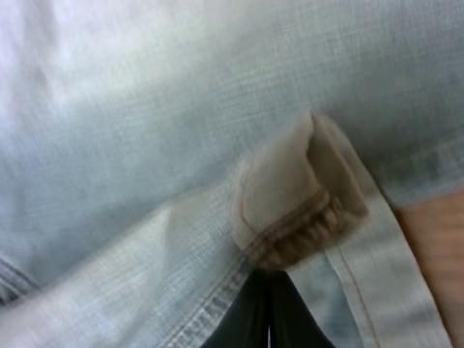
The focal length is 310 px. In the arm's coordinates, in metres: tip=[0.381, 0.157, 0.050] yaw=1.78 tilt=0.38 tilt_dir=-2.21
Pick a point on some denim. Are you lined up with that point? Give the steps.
Denim: pixel (128, 93)
Going straight down, the gripper lands at: (299, 228)
Gap right in the image ~ -0.093 m
Gap up in the image ~ 0.066 m
Image right, in the arm's axes = (cos(yaw), sin(yaw)) = (cos(1.78), sin(1.78)) = (-0.208, 0.978)
Image up, in the arm's axes = (-sin(yaw), cos(yaw)) = (-0.978, -0.208)
Move = gap right * image right + gap up * image up = -0.093 * (-0.208, 0.978) + 0.066 * (-0.978, -0.208) = (-0.045, -0.105) m
New position = tip + move = (0.381, 0.157) + (-0.045, -0.105) = (0.336, 0.052) m
Length of the move = sqrt((-0.045)**2 + (-0.105)**2) = 0.114 m
Lined up (within 0.02 m)? 0.114 >= 0.02, so no
